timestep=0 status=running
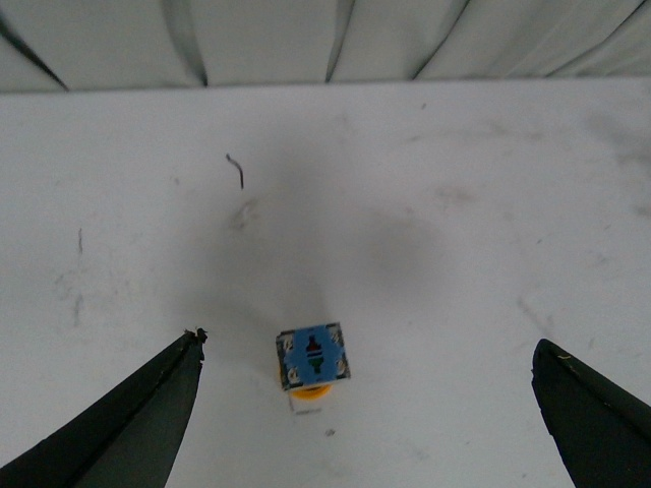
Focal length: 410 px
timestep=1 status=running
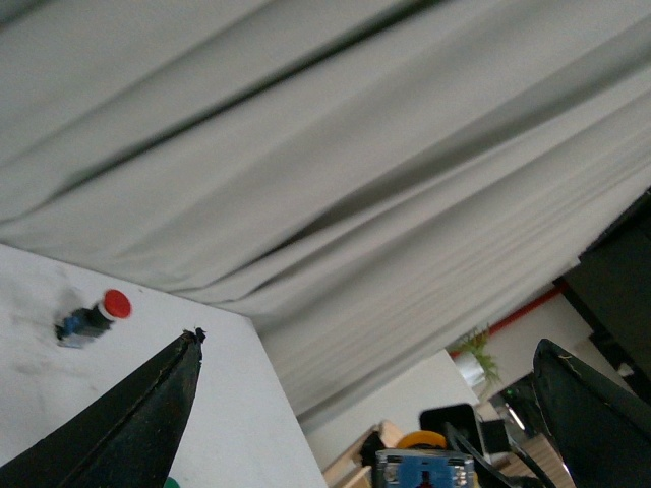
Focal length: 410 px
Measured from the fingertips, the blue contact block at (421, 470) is 5.7 in away.
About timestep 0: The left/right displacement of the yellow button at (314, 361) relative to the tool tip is 0.6 in left.
